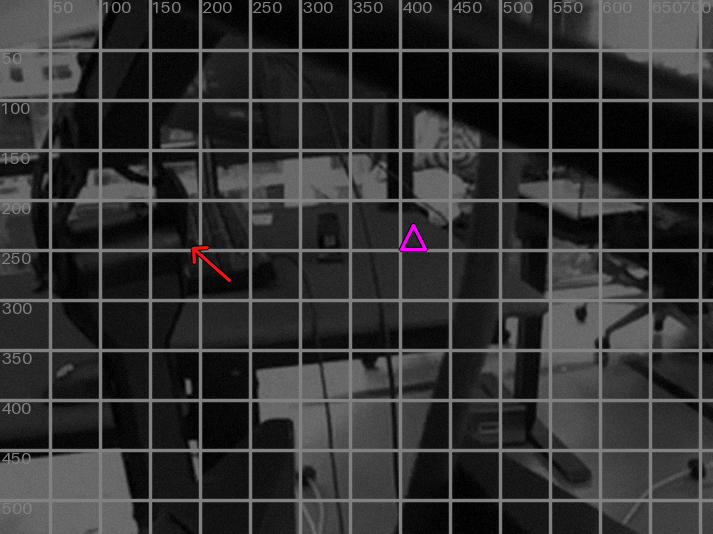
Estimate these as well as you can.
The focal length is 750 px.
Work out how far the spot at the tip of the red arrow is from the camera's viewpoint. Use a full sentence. From the lens, the spot at the tip of the red arrow is about 101 centimeters away.
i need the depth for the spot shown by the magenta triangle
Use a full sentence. Looking through the camera, the spot shown by the magenta triangle is about 116 centimeters away.
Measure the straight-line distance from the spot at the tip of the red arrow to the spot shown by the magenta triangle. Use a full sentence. The 3D distance between the spot at the tip of the red arrow and the spot shown by the magenta triangle comes to 34 centimeters.
